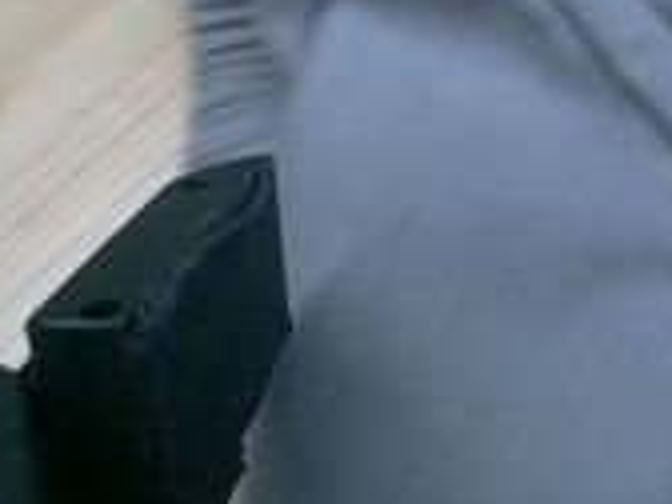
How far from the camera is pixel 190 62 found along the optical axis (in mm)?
212

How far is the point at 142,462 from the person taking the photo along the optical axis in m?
0.077

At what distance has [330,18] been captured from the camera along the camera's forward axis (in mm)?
189

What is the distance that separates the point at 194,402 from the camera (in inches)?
3.25

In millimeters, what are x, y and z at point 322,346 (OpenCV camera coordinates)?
(-2, 17, 158)

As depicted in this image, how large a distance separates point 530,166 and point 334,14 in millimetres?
55

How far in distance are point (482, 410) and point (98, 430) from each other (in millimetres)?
82

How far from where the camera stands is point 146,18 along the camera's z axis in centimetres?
22.0

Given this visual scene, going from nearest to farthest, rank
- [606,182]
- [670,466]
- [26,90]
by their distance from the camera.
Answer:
[670,466] → [606,182] → [26,90]

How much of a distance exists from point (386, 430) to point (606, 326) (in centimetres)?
4.4

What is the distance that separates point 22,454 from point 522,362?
0.099 meters

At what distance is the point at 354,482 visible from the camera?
0.141 metres

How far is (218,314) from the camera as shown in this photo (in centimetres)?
8.7

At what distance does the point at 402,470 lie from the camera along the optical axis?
0.141 meters

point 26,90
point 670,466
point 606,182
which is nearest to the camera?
point 670,466

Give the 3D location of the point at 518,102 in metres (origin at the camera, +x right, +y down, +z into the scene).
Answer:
(0.038, -0.031, 0.175)

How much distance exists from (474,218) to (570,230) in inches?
0.73

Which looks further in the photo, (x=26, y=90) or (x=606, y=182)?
(x=26, y=90)

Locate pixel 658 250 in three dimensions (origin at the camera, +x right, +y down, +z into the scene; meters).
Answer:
(0.061, 0.000, 0.158)

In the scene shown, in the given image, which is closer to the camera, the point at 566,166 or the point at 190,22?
the point at 566,166

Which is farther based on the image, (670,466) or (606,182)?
(606,182)

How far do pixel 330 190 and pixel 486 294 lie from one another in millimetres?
36

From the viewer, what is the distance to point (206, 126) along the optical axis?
200 millimetres
